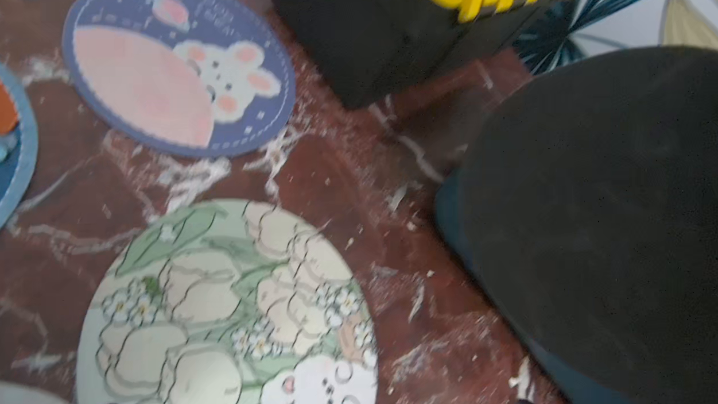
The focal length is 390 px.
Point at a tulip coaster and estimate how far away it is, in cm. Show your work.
Location: (226, 339)
Edges: (77, 372), (376, 372)
Span in the image = 376 - 77 = 299 px
Real span ~ 17.6 cm
Depth = focal length * real span / span in the image = 390 * 17.6 / 299 = 23.0 cm
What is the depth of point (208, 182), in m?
0.274
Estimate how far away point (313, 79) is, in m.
0.366
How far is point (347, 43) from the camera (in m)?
0.325
